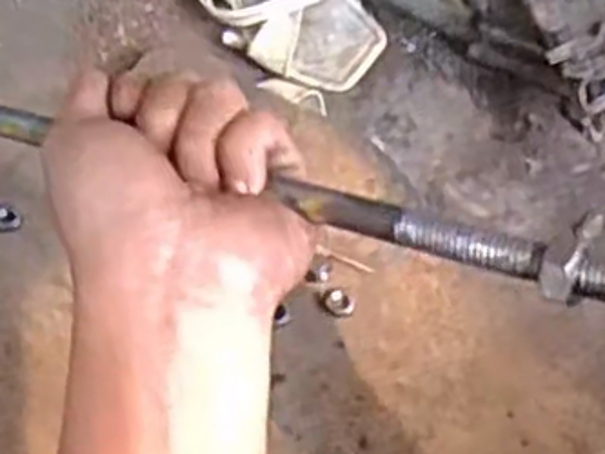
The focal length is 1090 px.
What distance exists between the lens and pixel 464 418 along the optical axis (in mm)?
736

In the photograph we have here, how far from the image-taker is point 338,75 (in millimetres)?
834

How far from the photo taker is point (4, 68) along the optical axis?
33.59 inches

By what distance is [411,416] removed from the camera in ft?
2.413

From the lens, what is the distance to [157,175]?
329 mm

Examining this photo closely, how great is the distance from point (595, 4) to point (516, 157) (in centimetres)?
12.6

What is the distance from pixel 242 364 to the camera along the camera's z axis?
1.017 feet

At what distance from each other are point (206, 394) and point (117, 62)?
58.6cm

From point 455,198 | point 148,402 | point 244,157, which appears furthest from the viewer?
point 455,198

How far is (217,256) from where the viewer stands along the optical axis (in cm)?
31.4

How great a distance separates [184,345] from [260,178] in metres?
0.068

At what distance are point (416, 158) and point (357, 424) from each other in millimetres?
208

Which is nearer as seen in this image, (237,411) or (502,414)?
(237,411)

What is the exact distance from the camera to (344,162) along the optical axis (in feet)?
2.612

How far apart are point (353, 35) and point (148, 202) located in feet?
1.821

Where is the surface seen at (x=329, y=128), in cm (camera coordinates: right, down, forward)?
(2.0, -7.4, 81.6)

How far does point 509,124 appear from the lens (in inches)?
33.00

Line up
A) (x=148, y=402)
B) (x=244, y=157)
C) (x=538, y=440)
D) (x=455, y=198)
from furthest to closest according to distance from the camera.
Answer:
(x=455, y=198) → (x=538, y=440) → (x=244, y=157) → (x=148, y=402)

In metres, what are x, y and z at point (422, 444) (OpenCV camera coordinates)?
(0.080, 0.145, 0.725)

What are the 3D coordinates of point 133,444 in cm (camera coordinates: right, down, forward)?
(-4.6, 6.0, 30.0)

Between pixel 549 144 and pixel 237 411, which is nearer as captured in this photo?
pixel 237 411

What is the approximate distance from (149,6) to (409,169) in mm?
252

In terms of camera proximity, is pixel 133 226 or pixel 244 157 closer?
pixel 133 226
